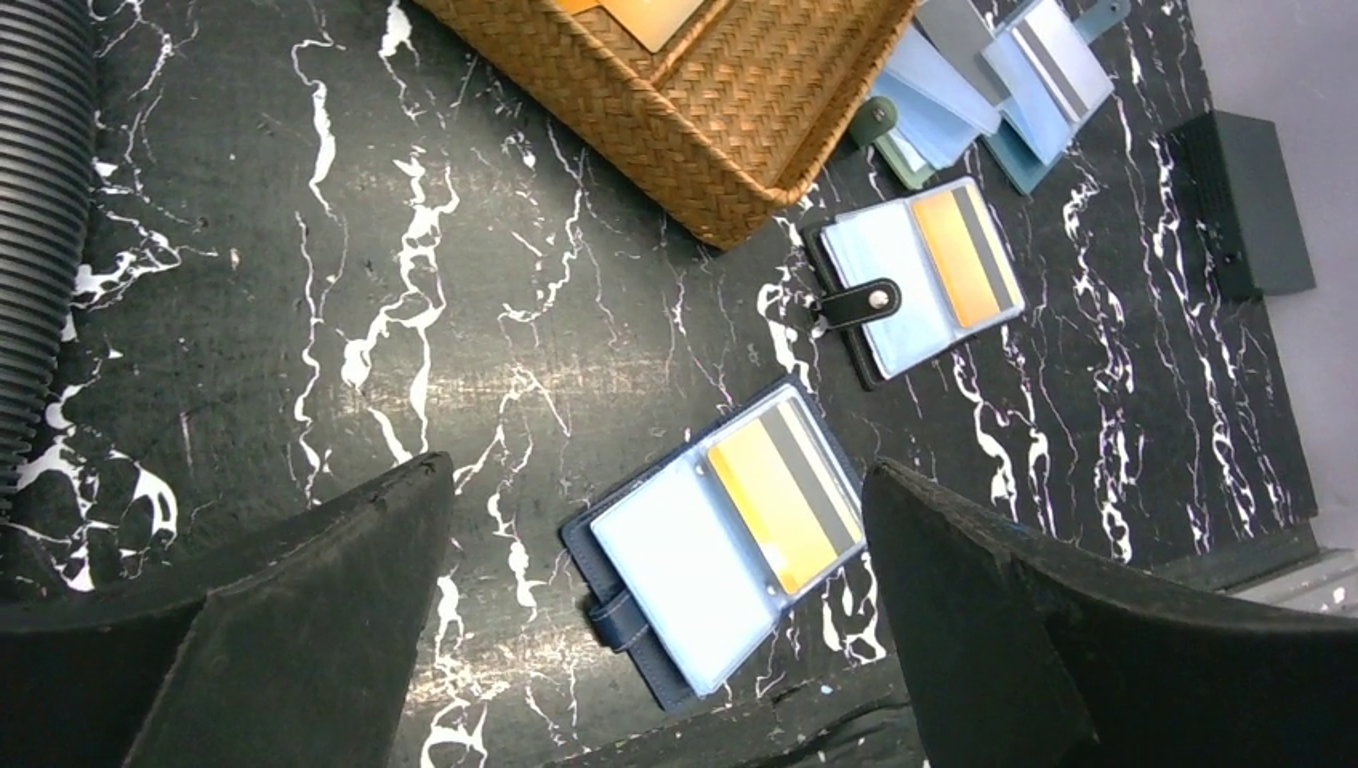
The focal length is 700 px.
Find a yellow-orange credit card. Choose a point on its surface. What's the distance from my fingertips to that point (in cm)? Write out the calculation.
Where the fingertips would meet: pixel (655, 473), depth: about 14.9 cm
Yellow-orange credit card: pixel (771, 463), depth: about 35.6 cm
Forward = object depth - fingertip depth = 35.6 - 14.9 = 20.7 cm
Right of the fingertips: about 5.6 cm
Down from the fingertips: about 2.0 cm
Distance = sqrt(forward^2 + right^2 + down^2) = sqrt(20.7^2 + 5.6^2 + 2.0^2) = 21.5 cm
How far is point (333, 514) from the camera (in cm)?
10.7
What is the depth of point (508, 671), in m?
0.301
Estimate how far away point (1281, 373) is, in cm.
60.8
